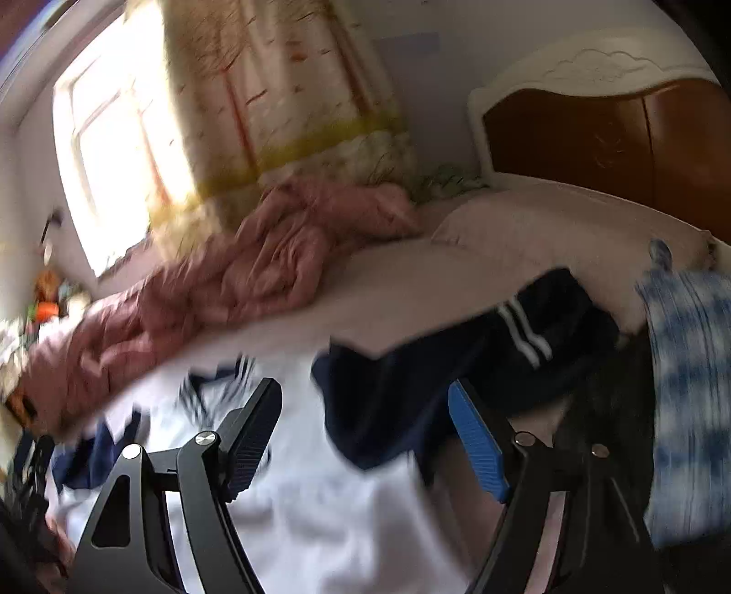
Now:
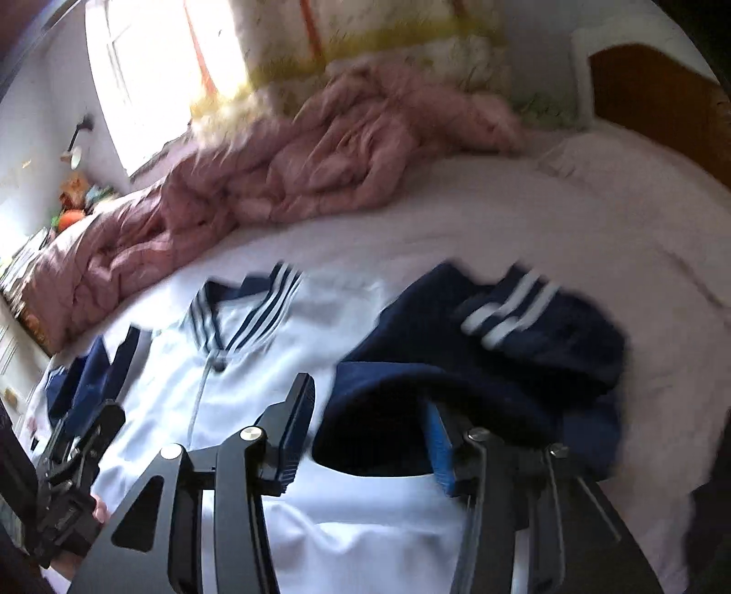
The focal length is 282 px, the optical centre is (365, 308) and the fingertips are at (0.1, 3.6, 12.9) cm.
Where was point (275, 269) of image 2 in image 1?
[238, 358]
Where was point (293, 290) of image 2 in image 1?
[252, 371]
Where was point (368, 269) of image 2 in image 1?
[299, 353]
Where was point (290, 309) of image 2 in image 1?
[251, 384]
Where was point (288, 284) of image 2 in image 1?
[248, 368]
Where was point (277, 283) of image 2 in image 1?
[241, 367]
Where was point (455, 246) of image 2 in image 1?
[356, 330]
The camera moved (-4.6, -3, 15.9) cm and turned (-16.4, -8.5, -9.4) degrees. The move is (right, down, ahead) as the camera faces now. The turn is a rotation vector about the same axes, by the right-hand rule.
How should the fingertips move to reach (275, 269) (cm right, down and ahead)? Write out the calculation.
In image 1: (238, 358)
Lens distortion: too large to triangulate
Depth by eye: about 34.5 cm
Right of the camera: about -11.5 cm
Down from the camera: about -4.9 cm
From the fingertips = (right, down, depth) - fingertips = (-11.5, -4.9, 34.5) - (0.1, 3.6, 12.9) = (-11.6, -8.5, 21.6) cm
Between the fingers? no
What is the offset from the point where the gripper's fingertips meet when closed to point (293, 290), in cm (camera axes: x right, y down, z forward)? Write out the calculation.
In image 1: (252, 371)
Lens distortion: too large to triangulate
Depth by eye: about 31.4 cm
Right of the camera: about -8.2 cm
Down from the camera: about -2.0 cm
From the fingertips = (right, down, depth) - fingertips = (-8.2, -2.0, 31.4) - (0.1, 3.6, 12.9) = (-8.3, -5.6, 18.5) cm
Between the fingers? no
